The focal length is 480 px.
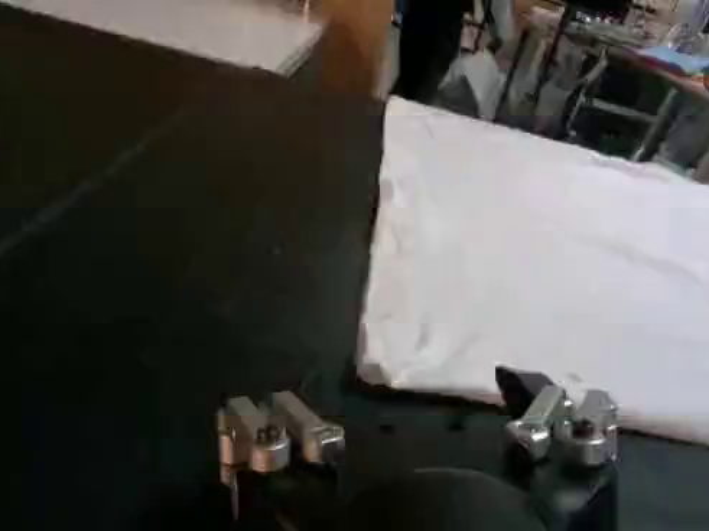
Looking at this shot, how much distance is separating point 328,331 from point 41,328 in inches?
5.55

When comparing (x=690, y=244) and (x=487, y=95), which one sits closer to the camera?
(x=690, y=244)

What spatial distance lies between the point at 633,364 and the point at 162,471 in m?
0.261

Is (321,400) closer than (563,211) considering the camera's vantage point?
Yes

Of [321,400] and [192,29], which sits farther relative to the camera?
[192,29]

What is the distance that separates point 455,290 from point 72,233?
244mm

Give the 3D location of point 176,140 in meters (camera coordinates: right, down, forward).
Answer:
(-0.156, -0.110, 0.432)

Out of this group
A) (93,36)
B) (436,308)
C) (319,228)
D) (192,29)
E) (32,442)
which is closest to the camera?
(32,442)

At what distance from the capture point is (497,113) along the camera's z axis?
3.631m

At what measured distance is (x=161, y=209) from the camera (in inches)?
13.42

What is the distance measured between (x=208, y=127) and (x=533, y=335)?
13.96 inches

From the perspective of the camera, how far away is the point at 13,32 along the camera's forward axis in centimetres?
57.9

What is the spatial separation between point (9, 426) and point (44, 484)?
3.3 centimetres

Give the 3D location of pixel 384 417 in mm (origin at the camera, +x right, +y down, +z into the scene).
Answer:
(15, 73, 228)

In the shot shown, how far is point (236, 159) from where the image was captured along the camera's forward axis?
0.424 meters

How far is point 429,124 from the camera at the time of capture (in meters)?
0.585

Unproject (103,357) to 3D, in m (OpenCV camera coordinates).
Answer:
(-0.118, 0.043, 0.233)

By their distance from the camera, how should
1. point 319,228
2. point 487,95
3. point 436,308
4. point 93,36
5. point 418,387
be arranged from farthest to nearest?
point 487,95
point 93,36
point 319,228
point 436,308
point 418,387

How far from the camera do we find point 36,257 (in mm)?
282

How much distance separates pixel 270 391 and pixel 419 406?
73 millimetres

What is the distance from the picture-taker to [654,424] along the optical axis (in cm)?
24.7

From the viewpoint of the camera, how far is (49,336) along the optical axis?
23.8 centimetres

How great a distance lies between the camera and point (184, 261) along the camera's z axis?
0.984 feet
